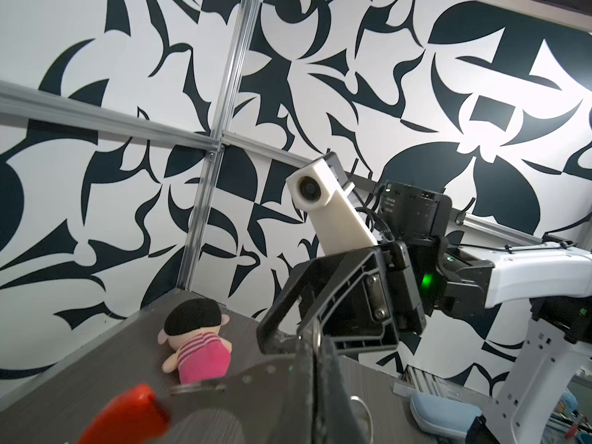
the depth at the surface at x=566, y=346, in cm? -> approx. 32.8cm
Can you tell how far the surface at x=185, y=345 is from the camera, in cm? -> approx. 51.8cm
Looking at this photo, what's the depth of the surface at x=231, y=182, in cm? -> approx. 75.8cm
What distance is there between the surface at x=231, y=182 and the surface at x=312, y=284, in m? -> approx. 0.614m
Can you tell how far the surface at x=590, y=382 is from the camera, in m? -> approx. 0.907m
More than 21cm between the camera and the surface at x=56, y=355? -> yep
